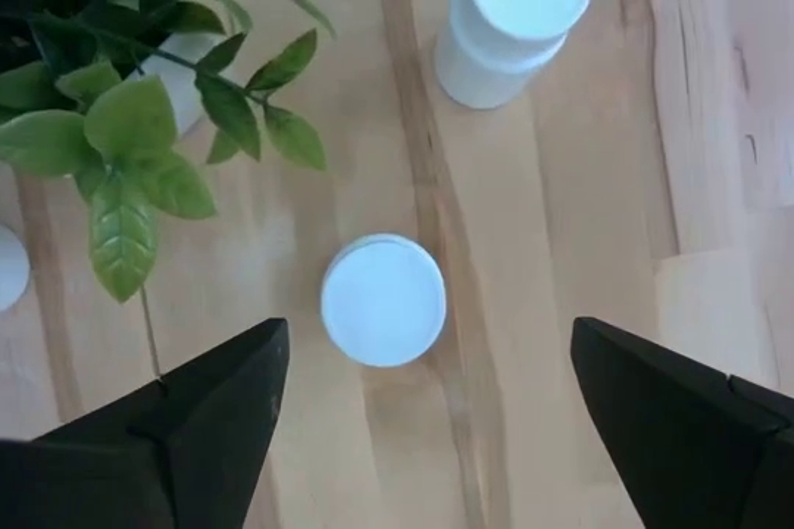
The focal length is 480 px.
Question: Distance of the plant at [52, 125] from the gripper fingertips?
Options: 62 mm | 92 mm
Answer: 92 mm

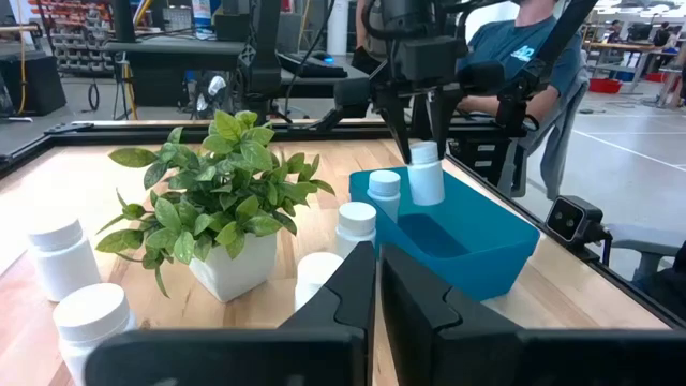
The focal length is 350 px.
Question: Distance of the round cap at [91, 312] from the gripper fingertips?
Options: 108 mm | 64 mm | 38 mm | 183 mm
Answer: 183 mm

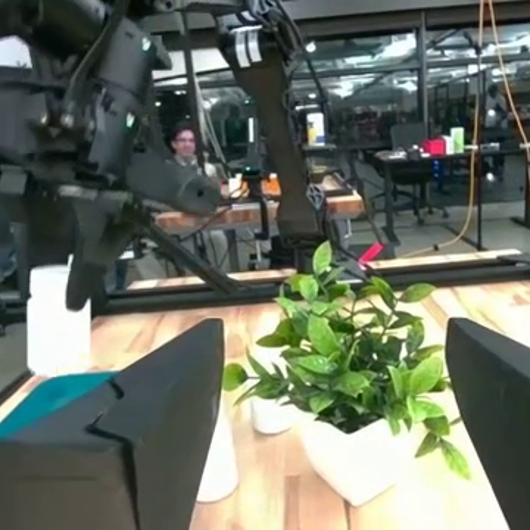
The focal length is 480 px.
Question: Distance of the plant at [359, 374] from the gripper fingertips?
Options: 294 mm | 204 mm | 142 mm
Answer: 204 mm

